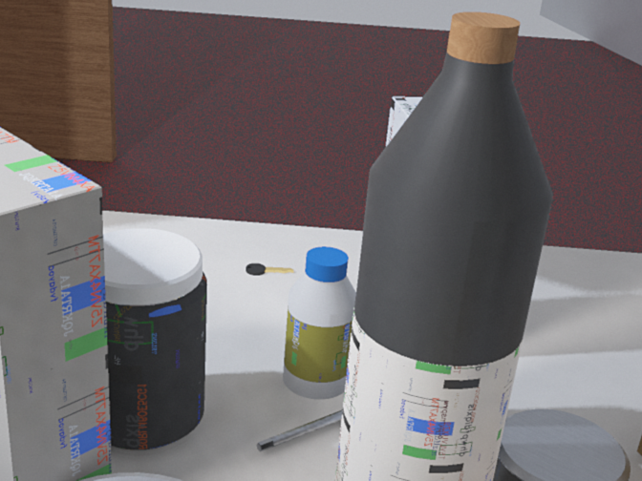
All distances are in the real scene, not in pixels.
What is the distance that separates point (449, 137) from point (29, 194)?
198 mm

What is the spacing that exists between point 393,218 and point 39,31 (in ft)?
8.229

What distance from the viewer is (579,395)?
2.260 ft

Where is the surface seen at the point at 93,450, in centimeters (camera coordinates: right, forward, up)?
(-12.8, 49.8, -11.9)

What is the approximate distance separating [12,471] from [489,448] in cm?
24.9

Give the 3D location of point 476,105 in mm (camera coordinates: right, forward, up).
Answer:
(69, 399, 60)

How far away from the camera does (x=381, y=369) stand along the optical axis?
0.448 metres

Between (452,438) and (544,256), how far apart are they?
477mm

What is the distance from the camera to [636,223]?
275.4 centimetres

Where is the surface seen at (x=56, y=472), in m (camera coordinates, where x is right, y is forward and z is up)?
(-0.145, 0.484, -0.127)

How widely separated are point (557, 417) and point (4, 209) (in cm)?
38.5

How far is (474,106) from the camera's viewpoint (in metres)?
0.399

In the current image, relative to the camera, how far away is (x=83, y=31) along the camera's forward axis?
267.3cm

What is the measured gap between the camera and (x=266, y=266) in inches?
32.48

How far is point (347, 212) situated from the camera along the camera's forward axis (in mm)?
2667

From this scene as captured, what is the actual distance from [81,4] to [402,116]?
221.1 centimetres

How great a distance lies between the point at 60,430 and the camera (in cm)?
47.5

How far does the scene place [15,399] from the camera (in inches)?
17.51
